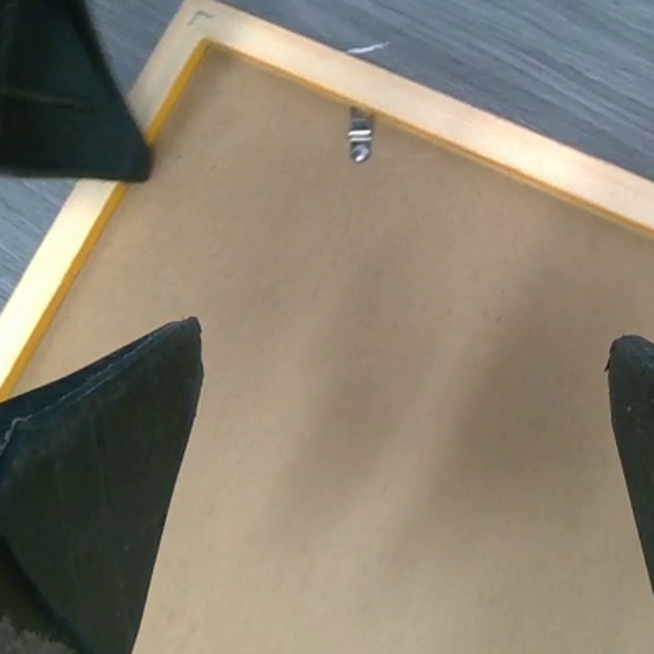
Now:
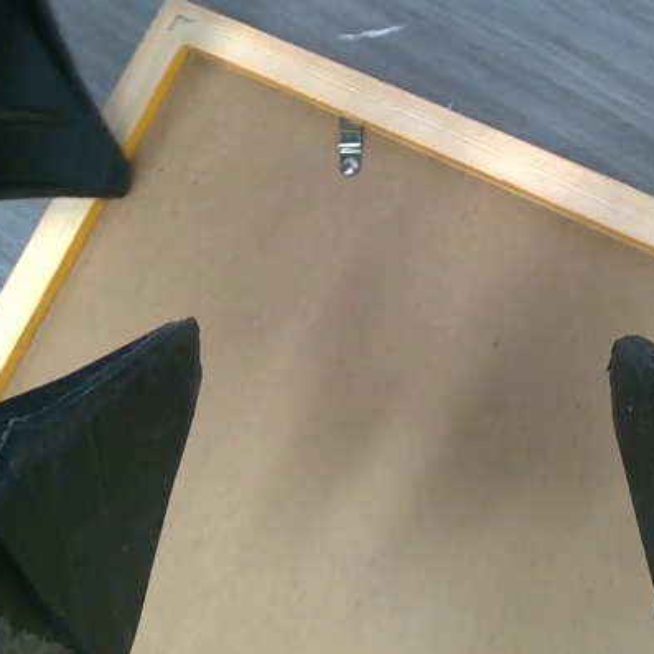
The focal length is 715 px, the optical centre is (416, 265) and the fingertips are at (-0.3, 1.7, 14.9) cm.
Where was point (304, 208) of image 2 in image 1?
[315, 192]
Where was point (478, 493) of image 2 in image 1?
[485, 490]
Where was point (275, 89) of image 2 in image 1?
[290, 81]
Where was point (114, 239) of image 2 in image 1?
[134, 222]
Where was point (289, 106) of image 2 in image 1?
[302, 96]
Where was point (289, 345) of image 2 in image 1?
[300, 325]
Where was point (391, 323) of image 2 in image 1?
[396, 310]
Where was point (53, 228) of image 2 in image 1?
[73, 215]
